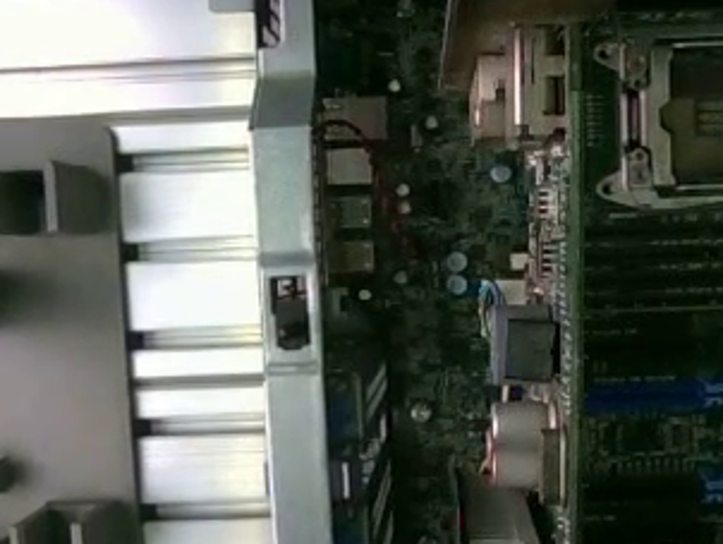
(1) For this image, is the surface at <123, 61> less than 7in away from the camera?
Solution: no
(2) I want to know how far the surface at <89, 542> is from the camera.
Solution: 15.8in
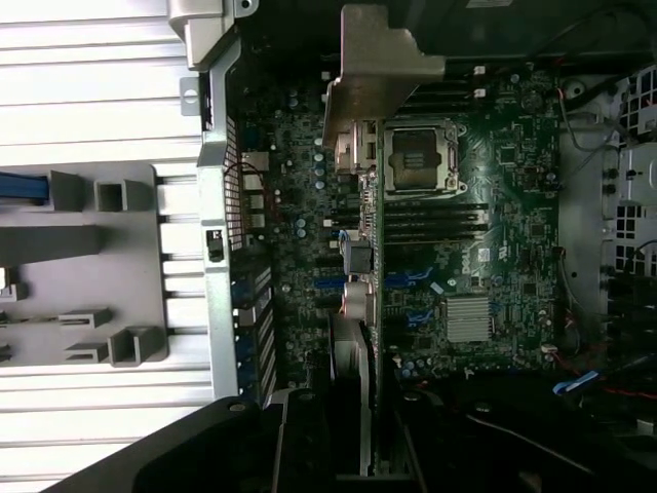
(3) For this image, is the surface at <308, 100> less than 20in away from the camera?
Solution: yes
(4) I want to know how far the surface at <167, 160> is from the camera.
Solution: 16.2in
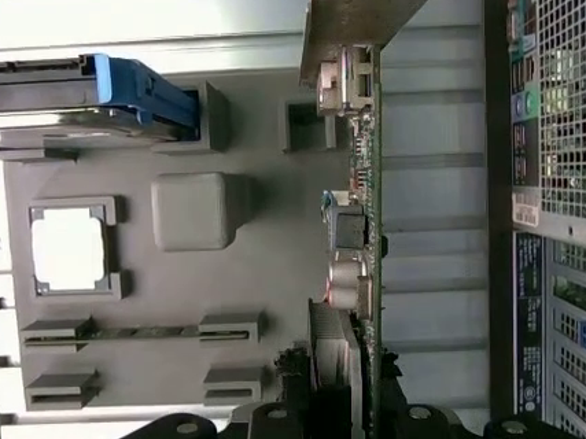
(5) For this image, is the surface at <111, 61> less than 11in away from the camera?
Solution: yes
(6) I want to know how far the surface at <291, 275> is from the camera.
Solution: 13.5in
